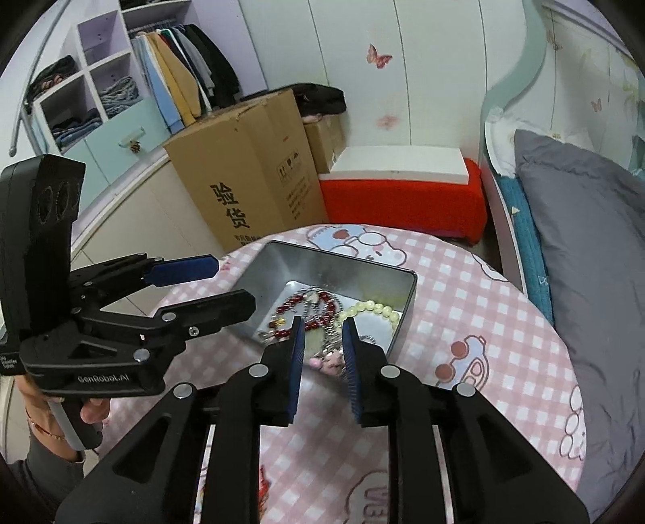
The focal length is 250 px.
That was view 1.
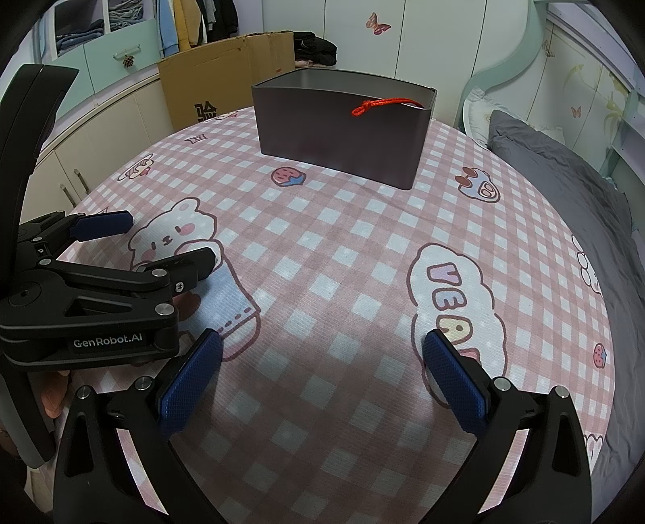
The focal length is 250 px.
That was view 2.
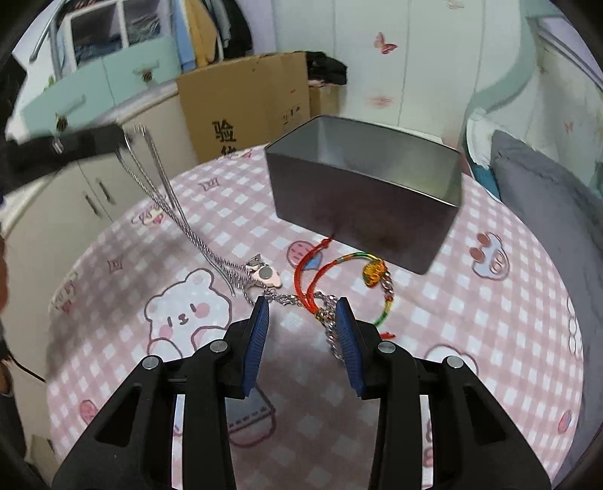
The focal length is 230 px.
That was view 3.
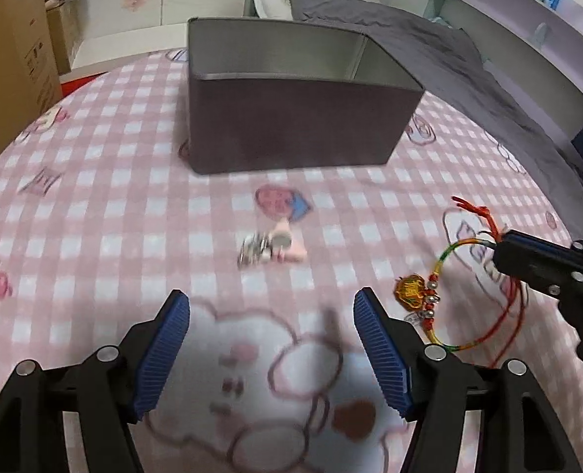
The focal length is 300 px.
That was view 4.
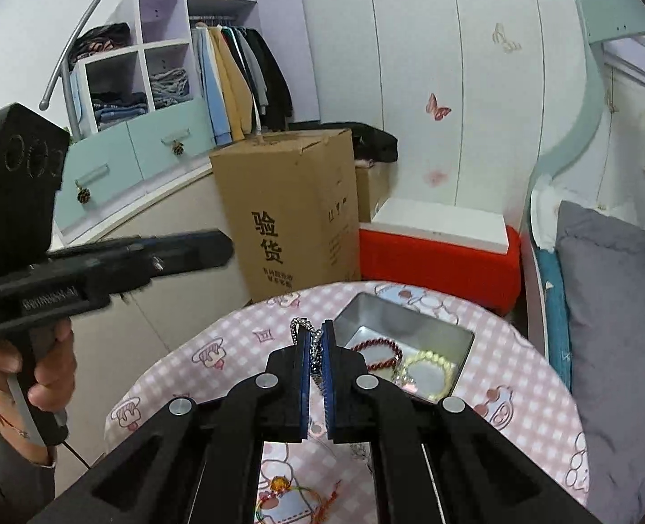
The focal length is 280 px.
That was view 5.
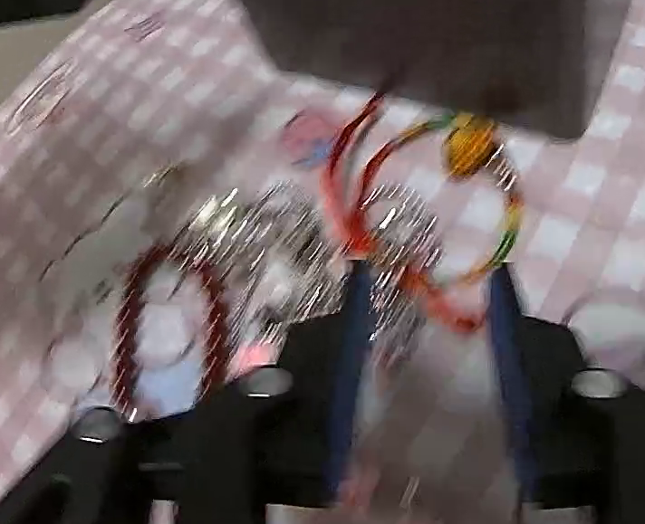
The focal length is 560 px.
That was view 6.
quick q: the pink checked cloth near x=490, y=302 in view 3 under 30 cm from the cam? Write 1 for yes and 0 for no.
1
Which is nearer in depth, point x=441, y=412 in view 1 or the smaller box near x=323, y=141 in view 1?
point x=441, y=412 in view 1
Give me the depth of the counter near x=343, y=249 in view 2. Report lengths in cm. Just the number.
14.4
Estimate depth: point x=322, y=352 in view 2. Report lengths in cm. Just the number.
10.8
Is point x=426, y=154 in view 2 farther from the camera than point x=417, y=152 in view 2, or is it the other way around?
point x=426, y=154 in view 2
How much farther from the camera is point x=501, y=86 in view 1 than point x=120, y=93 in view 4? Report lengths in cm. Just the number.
49.0
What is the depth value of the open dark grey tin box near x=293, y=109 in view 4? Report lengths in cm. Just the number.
14.9
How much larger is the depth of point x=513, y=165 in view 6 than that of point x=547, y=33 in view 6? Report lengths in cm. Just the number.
3.8
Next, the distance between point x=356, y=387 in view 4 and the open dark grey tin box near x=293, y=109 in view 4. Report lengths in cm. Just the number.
14.0
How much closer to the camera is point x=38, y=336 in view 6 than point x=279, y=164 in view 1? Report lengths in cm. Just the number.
57.3
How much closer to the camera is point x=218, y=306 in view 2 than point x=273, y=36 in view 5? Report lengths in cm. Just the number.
94.8
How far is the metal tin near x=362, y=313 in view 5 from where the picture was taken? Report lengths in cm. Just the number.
33.6
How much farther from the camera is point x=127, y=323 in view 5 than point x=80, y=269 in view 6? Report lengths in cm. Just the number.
56.0
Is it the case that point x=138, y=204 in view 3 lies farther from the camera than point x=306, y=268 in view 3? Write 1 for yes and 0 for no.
1
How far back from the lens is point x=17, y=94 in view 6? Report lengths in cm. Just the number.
30.6
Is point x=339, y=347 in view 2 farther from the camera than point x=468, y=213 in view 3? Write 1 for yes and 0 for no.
0
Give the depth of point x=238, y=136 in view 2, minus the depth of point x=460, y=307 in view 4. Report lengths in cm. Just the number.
7.6
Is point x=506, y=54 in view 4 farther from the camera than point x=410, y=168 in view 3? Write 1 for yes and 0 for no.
1
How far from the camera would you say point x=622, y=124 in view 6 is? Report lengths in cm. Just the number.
16.1
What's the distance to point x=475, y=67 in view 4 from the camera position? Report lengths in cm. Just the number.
108.5
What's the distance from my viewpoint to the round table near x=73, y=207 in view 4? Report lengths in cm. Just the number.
14.0
